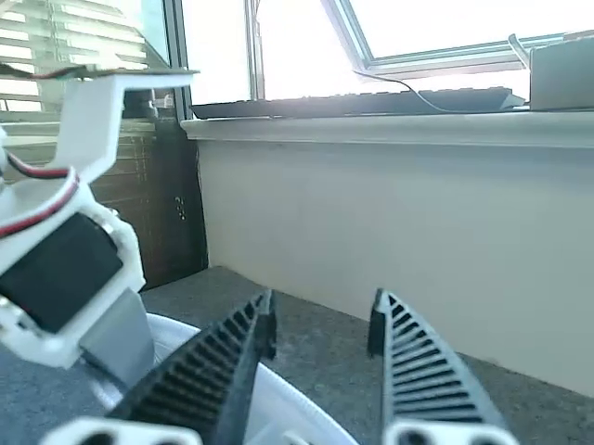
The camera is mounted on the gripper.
Give me the depth of the spot at pixel [377, 219]. Answer in m.
Answer:
0.553m
How far apart, point to point, are the spot at pixel [466, 220] and the spot at pixel [382, 250] in m?
Answer:
0.121m
Need depth of the spot at pixel [466, 220] from the camera. Answer in m.
Answer:
0.473m
What is the range offset of the spot at pixel [309, 234] behind the spot at pixel [382, 250] in m?
Answer:
0.086m
How far is the spot at pixel [440, 206] from the spot at pixel [462, 134] in m?
Answer:
0.086m
Estimate the camera's range to the spot at pixel [508, 155]. Answer in m.
Answer:
0.435m
how far away is the spot at pixel [462, 134] from the camera in this shot
Answer in m.
Answer:
0.452m
